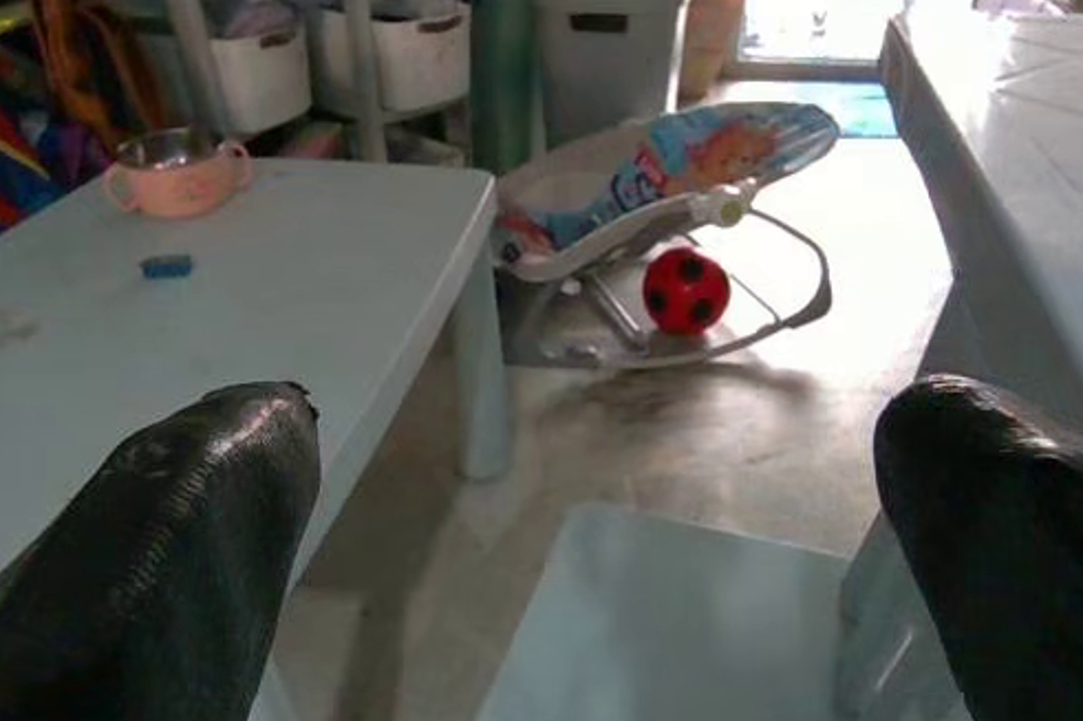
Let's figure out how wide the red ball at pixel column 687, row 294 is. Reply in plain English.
Best guess: 0.14 m.
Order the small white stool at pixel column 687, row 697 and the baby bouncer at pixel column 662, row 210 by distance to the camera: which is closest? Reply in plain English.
The small white stool is in front.
